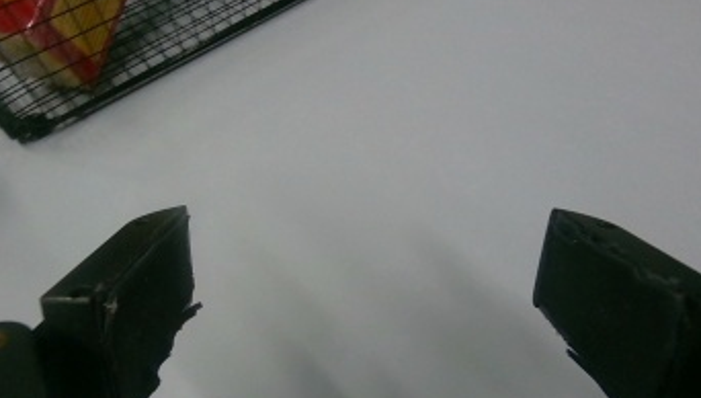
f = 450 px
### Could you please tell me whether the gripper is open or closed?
The gripper is open, with its two fingers spread well apart.

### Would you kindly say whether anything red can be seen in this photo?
Yes, there is something partly red in the upper left corner.

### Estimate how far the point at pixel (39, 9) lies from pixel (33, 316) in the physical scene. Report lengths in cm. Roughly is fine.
16

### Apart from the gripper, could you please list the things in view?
A black wire mesh basket with a red and yellow item at it can be seen, along with a plain whitish surface.

